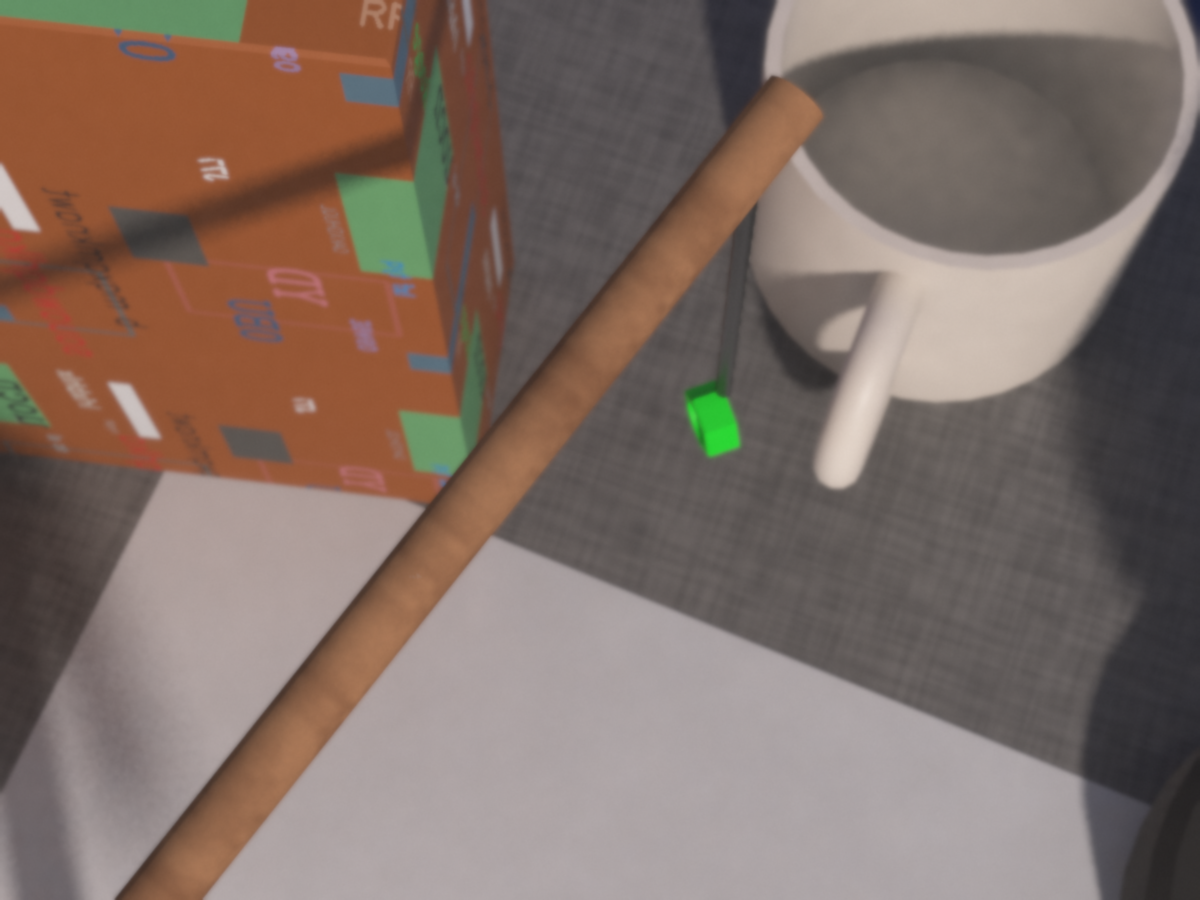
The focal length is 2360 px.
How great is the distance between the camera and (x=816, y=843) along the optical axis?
1.610 ft

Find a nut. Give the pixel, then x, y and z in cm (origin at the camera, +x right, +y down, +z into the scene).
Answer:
(711, 419), at (1.7, -0.5, 35.7)

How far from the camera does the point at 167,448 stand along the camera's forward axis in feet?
1.64

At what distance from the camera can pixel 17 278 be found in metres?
0.41

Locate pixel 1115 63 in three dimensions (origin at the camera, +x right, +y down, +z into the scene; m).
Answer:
(0.109, -0.082, 0.501)

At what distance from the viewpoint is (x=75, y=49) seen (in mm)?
324

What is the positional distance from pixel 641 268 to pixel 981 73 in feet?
0.95

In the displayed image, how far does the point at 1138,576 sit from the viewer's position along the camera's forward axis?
0.51 meters

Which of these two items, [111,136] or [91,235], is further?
[91,235]

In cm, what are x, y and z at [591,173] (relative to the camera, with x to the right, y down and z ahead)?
(-0.2, -6.3, 53.9)

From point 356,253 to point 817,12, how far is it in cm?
15.3

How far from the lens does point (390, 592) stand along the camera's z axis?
26.8cm

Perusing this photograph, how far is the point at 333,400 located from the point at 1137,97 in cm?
18.2

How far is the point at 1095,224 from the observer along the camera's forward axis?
53.0cm

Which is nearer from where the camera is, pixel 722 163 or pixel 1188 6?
pixel 722 163

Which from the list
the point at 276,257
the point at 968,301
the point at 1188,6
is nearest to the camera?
the point at 276,257

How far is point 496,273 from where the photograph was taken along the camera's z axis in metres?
0.49

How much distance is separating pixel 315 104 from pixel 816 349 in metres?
0.21
